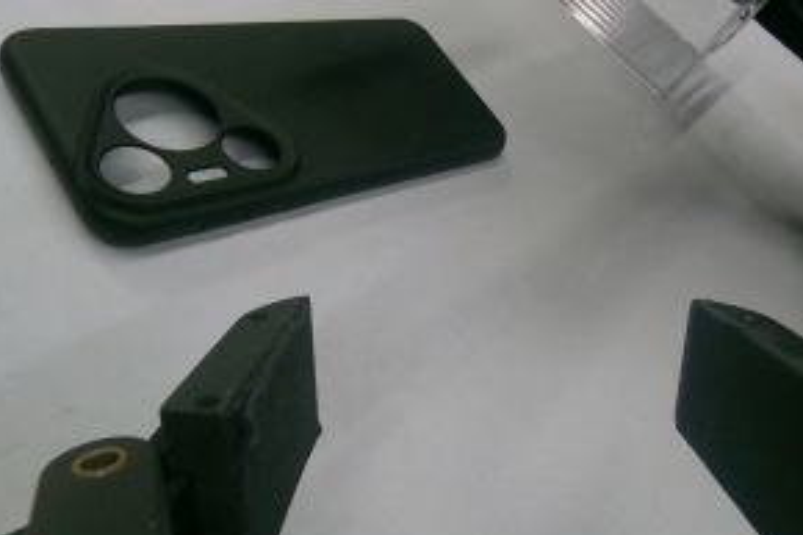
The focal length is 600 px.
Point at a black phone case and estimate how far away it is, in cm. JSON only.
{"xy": [350, 90], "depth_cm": 22.2}
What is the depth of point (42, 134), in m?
0.164
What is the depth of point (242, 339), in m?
0.091
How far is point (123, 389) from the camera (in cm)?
14.6
